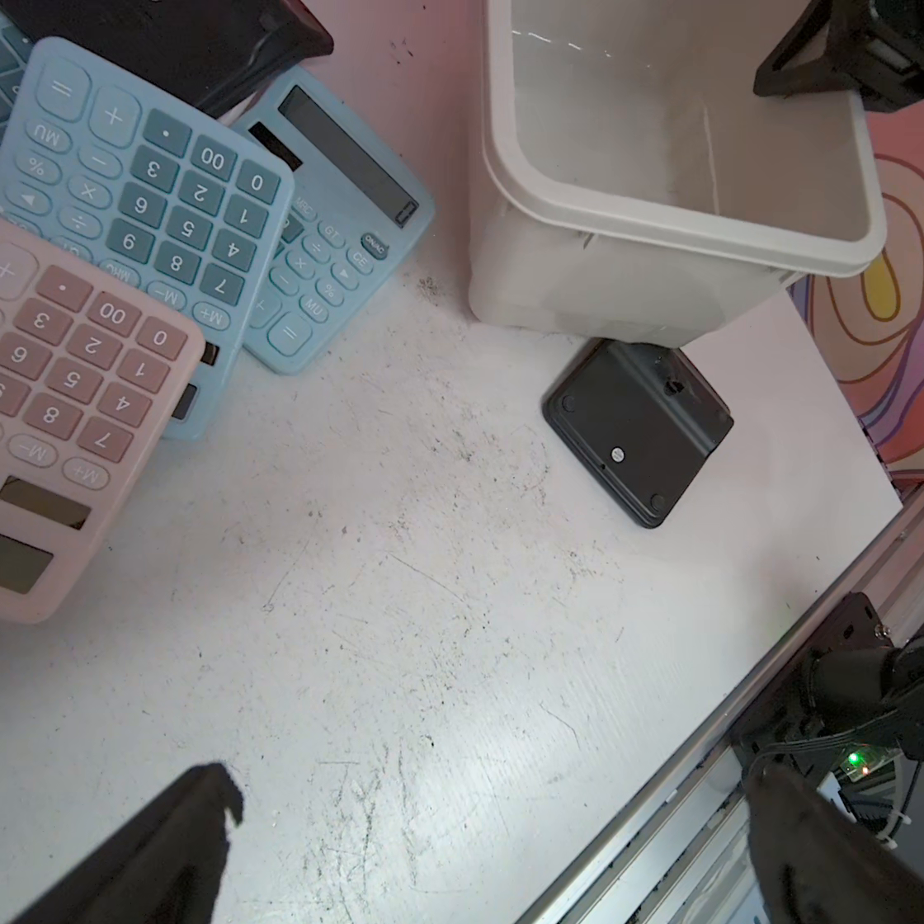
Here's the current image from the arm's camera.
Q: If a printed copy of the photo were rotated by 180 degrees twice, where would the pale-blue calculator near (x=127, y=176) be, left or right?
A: left
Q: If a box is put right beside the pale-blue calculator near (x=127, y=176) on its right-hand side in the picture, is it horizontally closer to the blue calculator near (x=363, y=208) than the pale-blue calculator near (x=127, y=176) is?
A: yes
